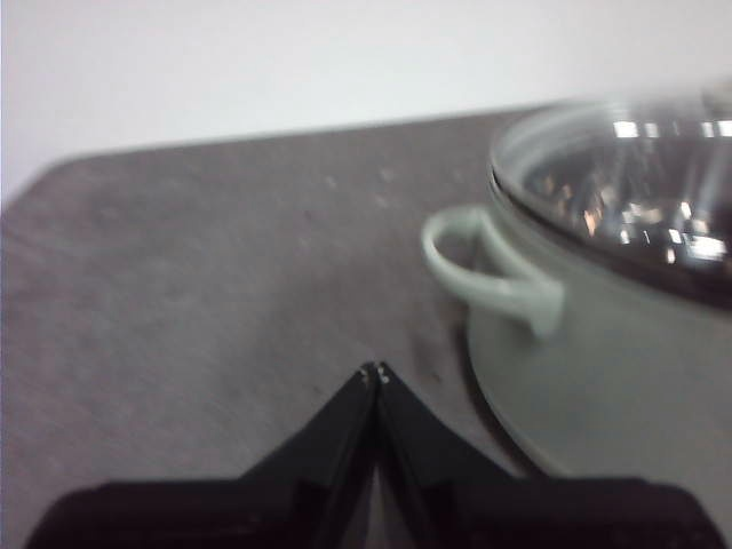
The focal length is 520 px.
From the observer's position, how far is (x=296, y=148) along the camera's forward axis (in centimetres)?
69.7

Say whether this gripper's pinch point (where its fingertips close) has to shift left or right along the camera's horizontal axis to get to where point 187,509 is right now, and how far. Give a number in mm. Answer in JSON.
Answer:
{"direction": "left", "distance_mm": 19}

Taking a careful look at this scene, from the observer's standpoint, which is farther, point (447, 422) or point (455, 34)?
point (455, 34)

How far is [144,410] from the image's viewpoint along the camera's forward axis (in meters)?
0.319

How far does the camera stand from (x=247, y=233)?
50.2 centimetres

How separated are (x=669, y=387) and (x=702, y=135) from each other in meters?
0.203

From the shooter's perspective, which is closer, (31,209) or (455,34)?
(31,209)

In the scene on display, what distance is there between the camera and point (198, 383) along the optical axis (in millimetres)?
334

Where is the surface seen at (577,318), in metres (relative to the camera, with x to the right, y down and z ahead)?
(0.075, 0.016, 0.193)

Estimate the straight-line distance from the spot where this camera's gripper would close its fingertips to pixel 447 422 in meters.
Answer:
0.178

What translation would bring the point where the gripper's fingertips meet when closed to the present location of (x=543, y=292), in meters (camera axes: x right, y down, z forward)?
(0.063, -0.020, 0.062)

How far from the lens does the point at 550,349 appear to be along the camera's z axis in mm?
209

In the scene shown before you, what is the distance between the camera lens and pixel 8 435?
0.309m

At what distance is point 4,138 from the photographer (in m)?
0.715

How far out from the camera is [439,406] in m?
0.306

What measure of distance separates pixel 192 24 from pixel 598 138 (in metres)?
0.563

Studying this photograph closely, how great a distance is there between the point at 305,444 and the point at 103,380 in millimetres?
306

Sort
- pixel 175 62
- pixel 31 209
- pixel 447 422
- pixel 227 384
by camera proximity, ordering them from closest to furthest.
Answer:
pixel 447 422
pixel 227 384
pixel 31 209
pixel 175 62

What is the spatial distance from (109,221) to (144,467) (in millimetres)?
344

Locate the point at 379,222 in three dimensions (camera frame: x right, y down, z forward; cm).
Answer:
(0.4, -5.1, 50.2)

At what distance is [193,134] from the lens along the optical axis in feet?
2.428

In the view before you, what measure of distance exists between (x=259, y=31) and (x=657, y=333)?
655 millimetres

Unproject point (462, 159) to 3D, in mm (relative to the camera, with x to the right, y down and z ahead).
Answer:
(105, -138, 620)

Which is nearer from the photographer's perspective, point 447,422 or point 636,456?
point 636,456

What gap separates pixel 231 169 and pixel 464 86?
0.353 metres

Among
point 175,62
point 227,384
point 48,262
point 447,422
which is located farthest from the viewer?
point 175,62

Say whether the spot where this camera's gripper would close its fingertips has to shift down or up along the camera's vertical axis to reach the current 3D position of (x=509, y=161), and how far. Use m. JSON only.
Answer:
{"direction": "up", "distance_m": 0.085}
